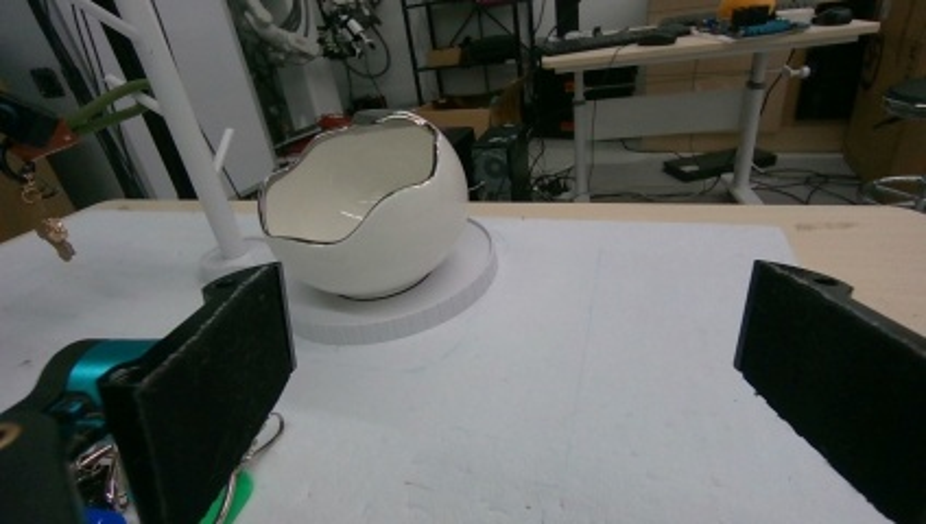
Find the true width of the white egg-shaped bowl at pixel [354, 201].
a. 0.06m
b. 0.12m
Answer: b
